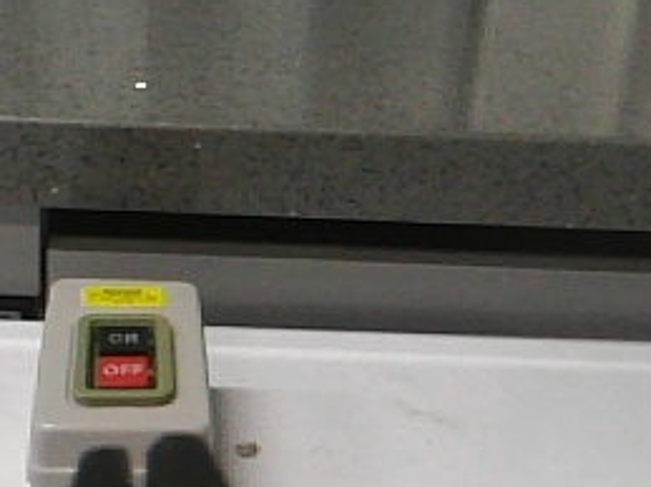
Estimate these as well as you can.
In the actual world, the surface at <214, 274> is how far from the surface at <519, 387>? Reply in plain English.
Close to 13.3 centimetres.
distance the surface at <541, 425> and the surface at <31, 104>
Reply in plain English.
23.9 centimetres or so.
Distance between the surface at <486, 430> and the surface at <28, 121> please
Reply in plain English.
roughly 21.5 centimetres
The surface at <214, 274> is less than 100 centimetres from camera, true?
Yes
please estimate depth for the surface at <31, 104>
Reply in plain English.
The camera is 50.0 centimetres from the surface at <31, 104>.
